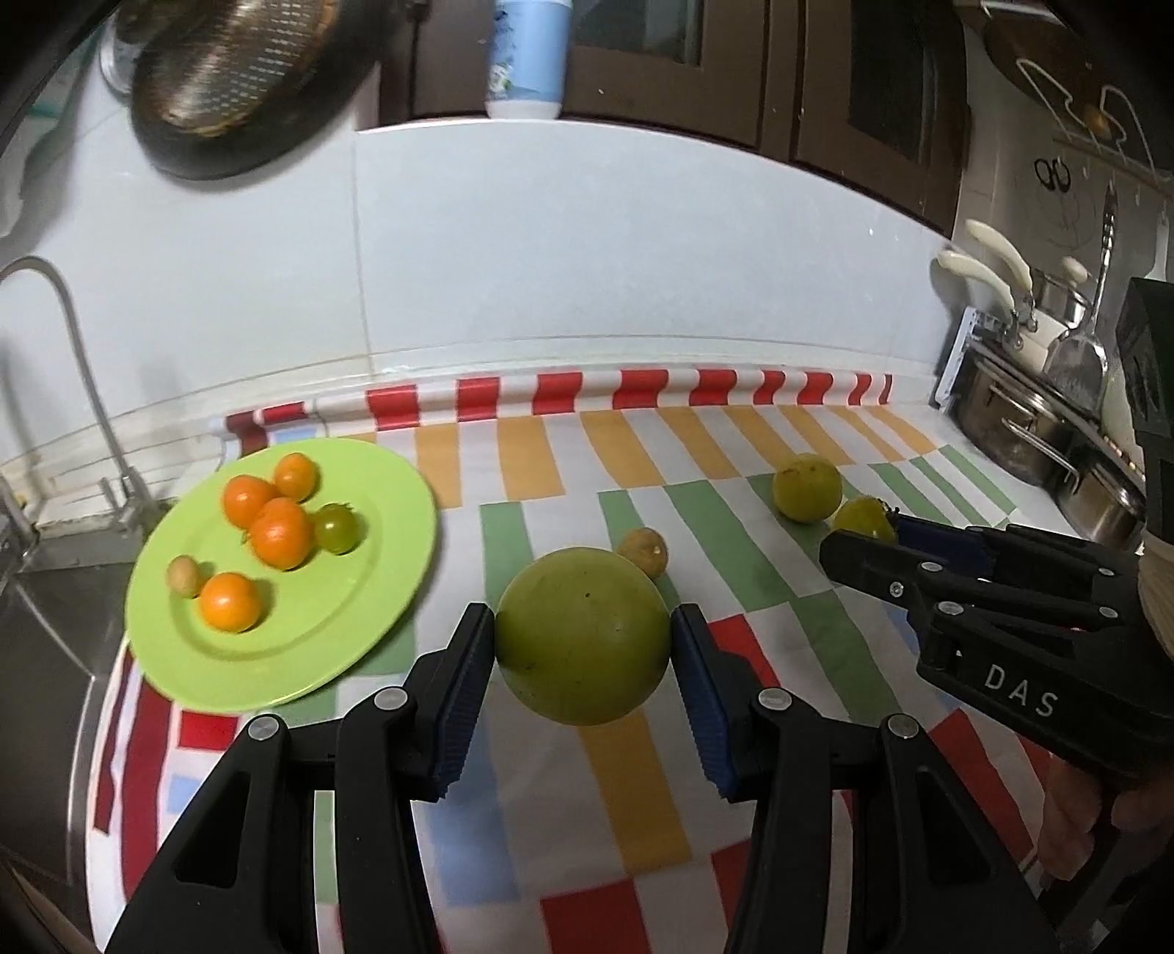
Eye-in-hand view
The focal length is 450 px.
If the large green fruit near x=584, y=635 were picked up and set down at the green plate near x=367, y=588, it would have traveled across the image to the left.
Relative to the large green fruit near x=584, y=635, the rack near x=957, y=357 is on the right in the image.
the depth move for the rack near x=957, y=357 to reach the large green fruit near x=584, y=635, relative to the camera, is closer
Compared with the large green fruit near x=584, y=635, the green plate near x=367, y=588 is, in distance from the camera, farther.
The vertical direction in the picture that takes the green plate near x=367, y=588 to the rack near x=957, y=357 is up.
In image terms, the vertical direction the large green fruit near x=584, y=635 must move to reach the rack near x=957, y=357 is up.
